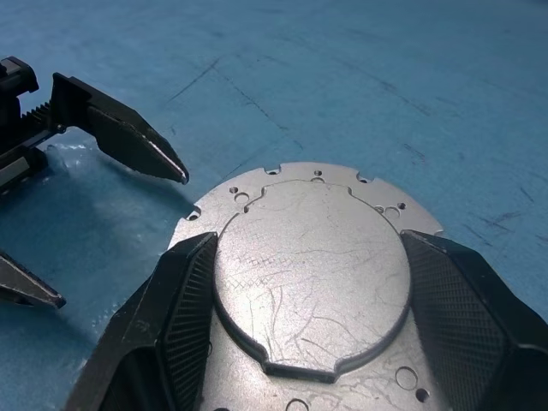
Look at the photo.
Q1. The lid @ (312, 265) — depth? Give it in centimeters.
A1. 9.5 centimetres

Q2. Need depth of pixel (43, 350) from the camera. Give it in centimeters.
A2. 12.1 centimetres

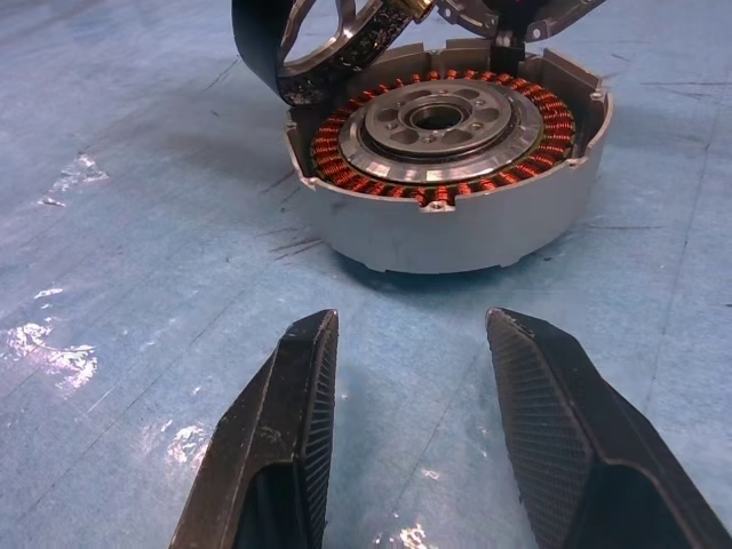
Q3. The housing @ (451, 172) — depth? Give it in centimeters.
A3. 12.0 centimetres

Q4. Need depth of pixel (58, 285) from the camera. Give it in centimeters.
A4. 15.9 centimetres

